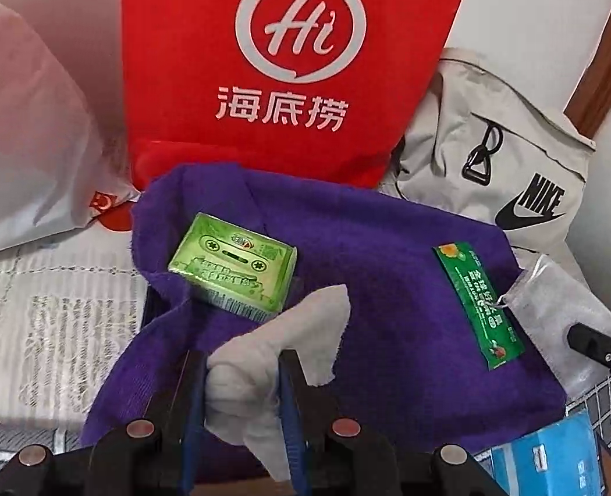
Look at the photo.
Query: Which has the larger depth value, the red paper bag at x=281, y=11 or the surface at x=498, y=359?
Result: The surface at x=498, y=359 is deeper.
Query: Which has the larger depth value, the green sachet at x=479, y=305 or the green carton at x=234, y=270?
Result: The green sachet is deeper.
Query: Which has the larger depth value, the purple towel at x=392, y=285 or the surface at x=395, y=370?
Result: The purple towel at x=392, y=285 is deeper.
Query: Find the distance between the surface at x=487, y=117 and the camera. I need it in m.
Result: Maybe 0.305 meters.
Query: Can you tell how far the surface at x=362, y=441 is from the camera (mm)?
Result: Approximately 74 millimeters.
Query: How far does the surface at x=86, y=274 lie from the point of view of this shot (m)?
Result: The surface at x=86, y=274 sits about 0.215 meters away.
